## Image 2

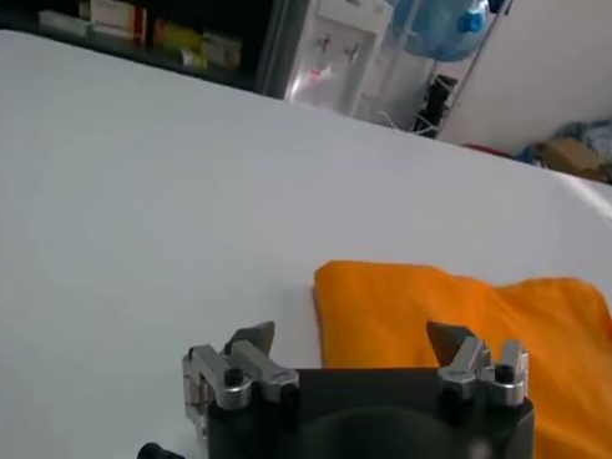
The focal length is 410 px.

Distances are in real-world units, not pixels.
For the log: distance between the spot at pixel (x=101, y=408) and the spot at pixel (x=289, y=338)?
10.7 cm
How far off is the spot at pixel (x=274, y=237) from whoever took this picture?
33.6 cm
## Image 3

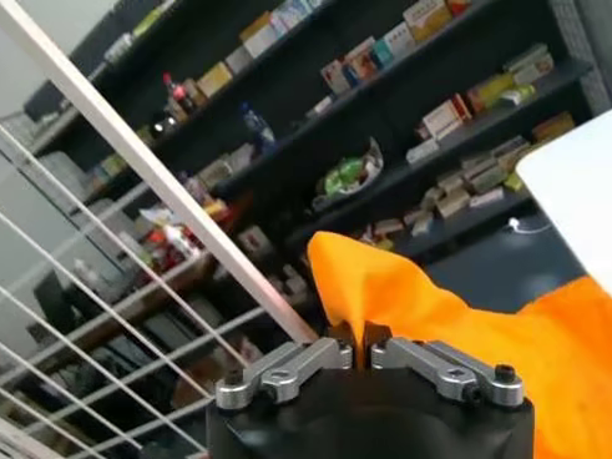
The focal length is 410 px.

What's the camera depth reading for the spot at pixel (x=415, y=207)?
196.6 cm
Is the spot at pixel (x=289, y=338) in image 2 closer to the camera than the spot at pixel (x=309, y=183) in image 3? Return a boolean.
True
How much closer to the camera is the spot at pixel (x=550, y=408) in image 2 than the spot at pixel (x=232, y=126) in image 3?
167.0 cm
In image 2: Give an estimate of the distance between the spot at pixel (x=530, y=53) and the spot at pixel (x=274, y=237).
218.8 cm
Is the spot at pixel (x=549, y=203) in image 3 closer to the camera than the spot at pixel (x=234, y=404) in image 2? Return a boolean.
False
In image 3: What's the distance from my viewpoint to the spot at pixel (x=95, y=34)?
174.9 cm
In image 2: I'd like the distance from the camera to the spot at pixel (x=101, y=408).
19.7 cm
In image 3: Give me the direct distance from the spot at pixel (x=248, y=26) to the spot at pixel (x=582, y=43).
127.3 cm
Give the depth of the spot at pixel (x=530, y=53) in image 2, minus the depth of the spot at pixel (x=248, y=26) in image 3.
28.5 cm
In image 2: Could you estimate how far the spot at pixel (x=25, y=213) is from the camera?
27.9 cm
